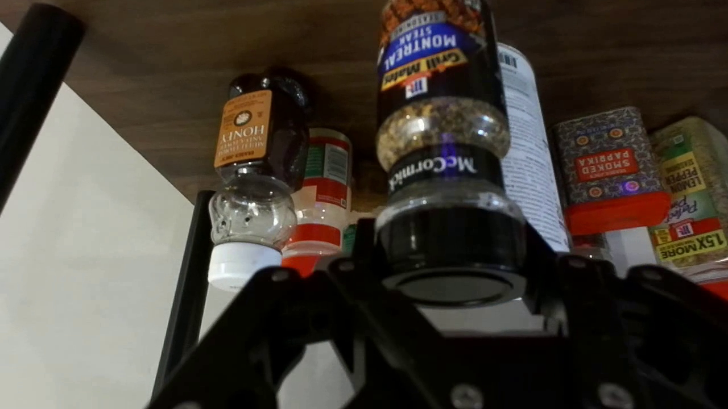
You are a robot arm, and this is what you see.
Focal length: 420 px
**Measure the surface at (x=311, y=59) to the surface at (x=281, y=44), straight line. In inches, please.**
Straight line: 0.9 in.

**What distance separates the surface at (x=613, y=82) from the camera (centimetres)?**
About 29.4 cm.

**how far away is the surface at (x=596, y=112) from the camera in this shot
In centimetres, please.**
I'd estimate 32.3 cm.

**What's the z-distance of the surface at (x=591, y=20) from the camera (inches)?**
Its depth is about 9.8 in.

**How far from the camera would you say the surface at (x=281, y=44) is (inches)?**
It's 10.6 in away.

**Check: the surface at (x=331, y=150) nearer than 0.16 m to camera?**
Nope

